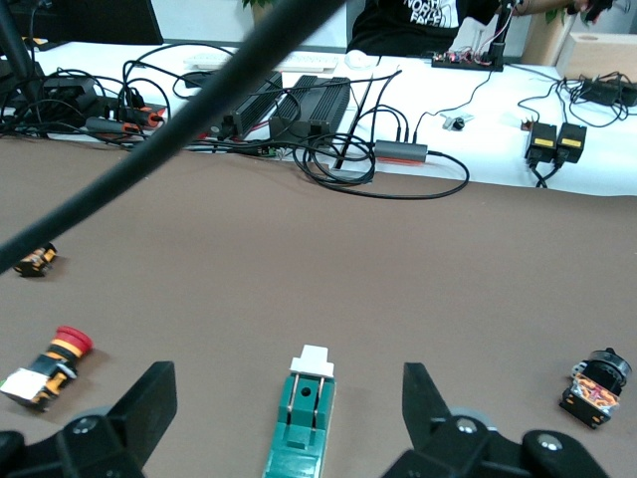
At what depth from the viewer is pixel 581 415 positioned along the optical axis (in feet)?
1.147

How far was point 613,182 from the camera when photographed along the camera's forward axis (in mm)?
672

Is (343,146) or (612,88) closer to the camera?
(343,146)

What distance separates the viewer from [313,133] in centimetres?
72.7

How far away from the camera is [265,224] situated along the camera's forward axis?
575mm

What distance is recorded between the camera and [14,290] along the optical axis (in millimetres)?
482

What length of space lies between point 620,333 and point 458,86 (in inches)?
30.92

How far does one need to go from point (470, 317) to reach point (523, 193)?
29.1cm

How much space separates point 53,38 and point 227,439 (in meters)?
0.907

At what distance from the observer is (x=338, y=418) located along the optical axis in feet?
1.177

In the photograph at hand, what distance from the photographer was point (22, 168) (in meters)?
0.702

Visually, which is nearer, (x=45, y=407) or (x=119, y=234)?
(x=45, y=407)

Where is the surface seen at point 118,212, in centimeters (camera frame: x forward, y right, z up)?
(59.9, -31.6, 4.8)

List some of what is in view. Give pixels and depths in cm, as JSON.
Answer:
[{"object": "load switch", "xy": [305, 418], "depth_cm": 31.8}]

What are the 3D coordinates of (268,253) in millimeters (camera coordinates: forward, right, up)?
(529, -72, -14)

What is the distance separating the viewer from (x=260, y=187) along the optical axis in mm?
647

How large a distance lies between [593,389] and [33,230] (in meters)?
0.428
